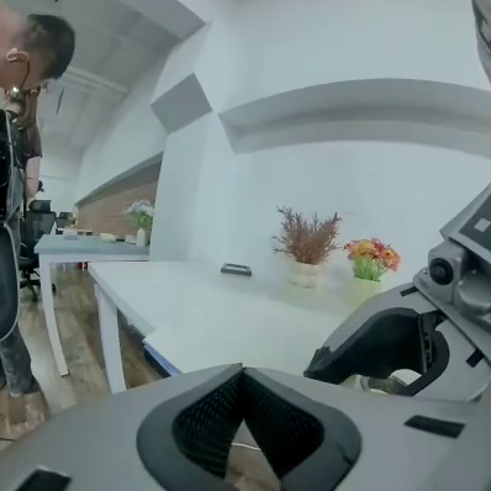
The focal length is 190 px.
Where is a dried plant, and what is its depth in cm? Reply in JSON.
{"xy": [306, 239], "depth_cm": 59.6}
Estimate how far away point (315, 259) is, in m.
0.590
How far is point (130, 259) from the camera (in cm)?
100.5
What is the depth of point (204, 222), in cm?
81.6
